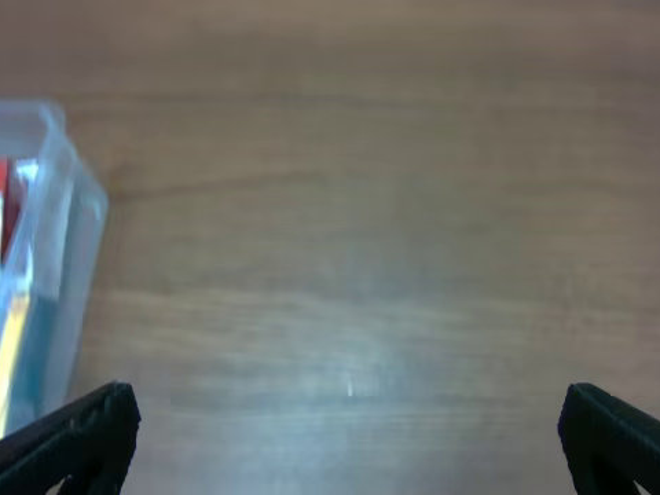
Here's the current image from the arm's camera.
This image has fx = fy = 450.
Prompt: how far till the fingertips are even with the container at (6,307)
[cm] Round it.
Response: Approx. 19 cm

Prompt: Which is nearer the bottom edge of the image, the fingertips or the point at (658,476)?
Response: The point at (658,476)

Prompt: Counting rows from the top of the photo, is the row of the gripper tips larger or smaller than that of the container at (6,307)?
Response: Larger

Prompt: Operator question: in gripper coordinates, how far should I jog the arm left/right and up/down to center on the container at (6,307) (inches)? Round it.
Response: Left by 9 in; down by 4 in

